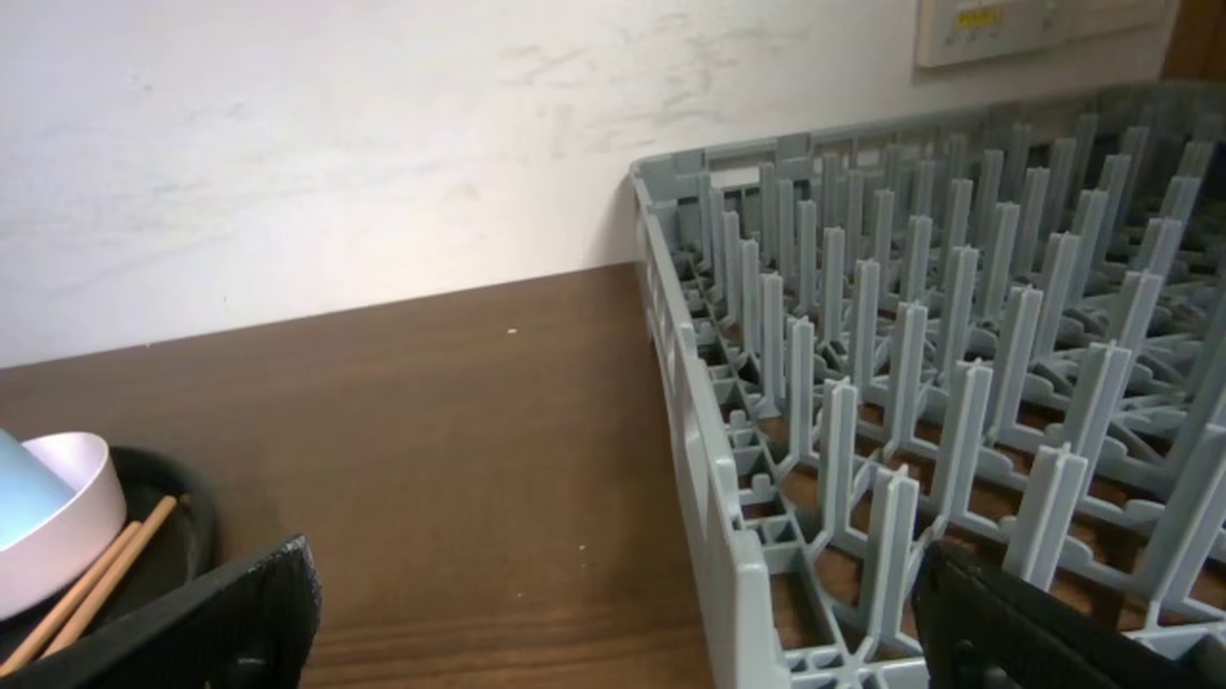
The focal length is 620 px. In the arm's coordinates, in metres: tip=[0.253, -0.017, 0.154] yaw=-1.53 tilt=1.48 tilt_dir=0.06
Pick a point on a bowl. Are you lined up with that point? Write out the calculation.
Bowl: at (45, 561)
Going straight down, the gripper lands: below the picture
Gap right in the picture: about -0.312 m
Gap up in the picture: about 0.149 m
Picture right, in the arm's axes = (cos(yaw), sin(yaw)) = (cos(-1.53), sin(-1.53)) = (0.041, -0.999)
Picture up, in the arm's axes = (-sin(yaw), cos(yaw)) = (0.999, 0.041)
Move = gap right * picture right + gap up * picture up = -0.312 * (0.041, -0.999) + 0.149 * (0.999, 0.041) = (0.136, 0.318) m
Target = tip + move = (0.253, -0.017) + (0.136, 0.318) = (0.389, 0.301) m
Distance to move = sqrt(0.136^2 + 0.318^2) = 0.346 m
Lined up (within 0.02 m)? 0.346 >= 0.02, so no
